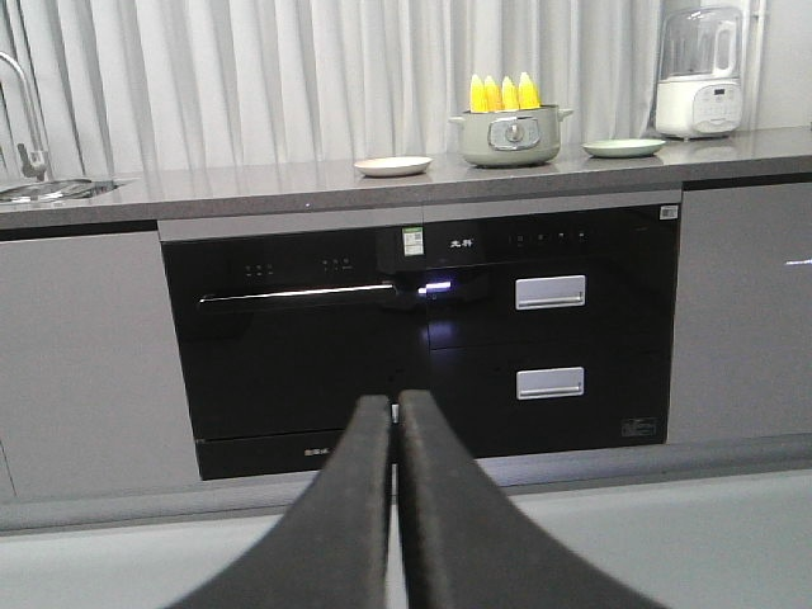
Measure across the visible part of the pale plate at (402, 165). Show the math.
Real span ≈ 17.9 cm
Opposite edges: (357, 169), (430, 164)
Span in pixels = √((430 − 357)² + (169 − 164)²) = 73 px
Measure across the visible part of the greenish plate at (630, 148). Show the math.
Real span ≈ 18.1 cm
Opposite edges: (584, 148), (661, 148)
Span in pixels = 661 − 584 = 77 px
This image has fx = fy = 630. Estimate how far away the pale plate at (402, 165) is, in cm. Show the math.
Depth = focal length × real span ÷ span in pixels = 630 × 17.9 ÷ 73 = 154.5 cm
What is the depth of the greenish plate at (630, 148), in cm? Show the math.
Depth = focal length × real span ÷ span in pixels = 630 × 18.1 ÷ 77 = 148.1 cm
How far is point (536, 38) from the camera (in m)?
1.878
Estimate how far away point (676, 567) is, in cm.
133.4
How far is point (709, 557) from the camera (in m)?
1.357
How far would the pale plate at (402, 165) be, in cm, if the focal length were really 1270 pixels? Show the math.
Depth = focal length × real span ÷ span in pixels = 1270 × 17.9 ÷ 73 = 311.4 cm
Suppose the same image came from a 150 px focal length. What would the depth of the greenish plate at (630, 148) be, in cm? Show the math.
Depth = focal length × real span ÷ span in pixels = 150 × 18.1 ÷ 77 = 35.3 cm
